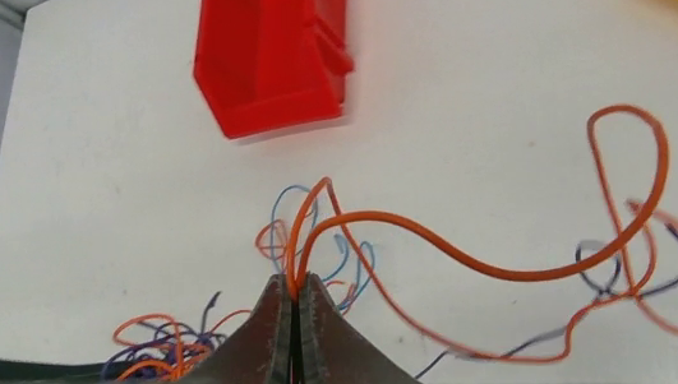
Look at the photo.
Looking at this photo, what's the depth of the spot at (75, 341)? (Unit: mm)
about 566 mm

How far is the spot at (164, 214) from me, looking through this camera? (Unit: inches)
about 21.9 in

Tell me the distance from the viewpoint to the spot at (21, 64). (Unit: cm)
about 77.1 cm

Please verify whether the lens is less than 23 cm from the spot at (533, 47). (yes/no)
no

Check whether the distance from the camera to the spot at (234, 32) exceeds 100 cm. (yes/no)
no

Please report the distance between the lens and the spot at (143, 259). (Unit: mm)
about 552 mm

